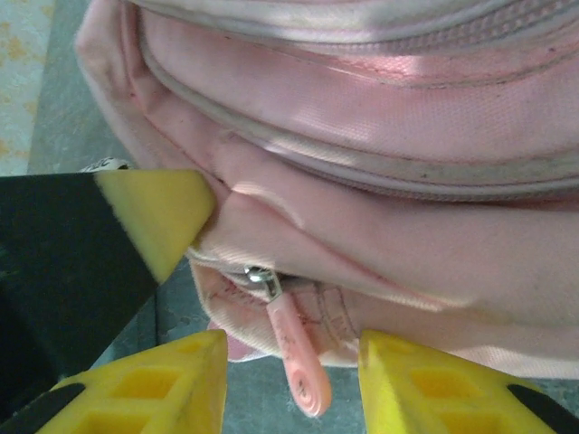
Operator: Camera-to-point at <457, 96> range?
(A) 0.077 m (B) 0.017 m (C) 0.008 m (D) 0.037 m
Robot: (A) 0.077 m
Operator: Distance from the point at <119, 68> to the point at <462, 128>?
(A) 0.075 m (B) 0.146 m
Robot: (B) 0.146 m
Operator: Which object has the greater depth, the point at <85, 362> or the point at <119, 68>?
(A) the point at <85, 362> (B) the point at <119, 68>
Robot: (B) the point at <119, 68>
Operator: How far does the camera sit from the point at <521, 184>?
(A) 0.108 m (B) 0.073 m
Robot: (B) 0.073 m
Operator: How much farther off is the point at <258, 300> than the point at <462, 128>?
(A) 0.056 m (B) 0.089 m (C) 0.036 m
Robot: (C) 0.036 m
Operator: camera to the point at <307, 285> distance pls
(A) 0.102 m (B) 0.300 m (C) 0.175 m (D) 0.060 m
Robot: (A) 0.102 m
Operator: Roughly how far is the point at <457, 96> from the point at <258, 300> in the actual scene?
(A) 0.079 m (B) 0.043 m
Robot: (A) 0.079 m
